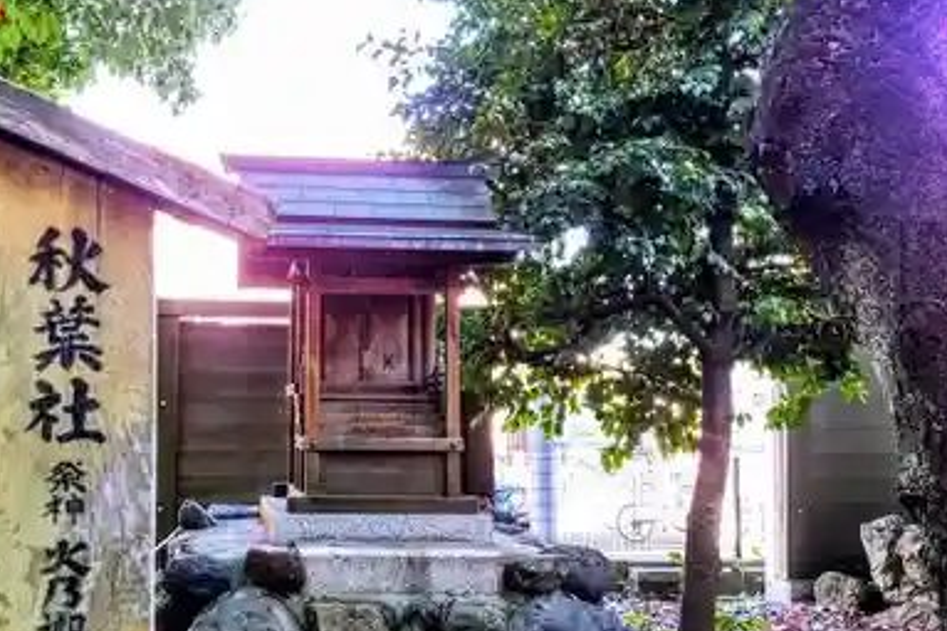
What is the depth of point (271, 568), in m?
4.852
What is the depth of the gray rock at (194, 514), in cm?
660.9
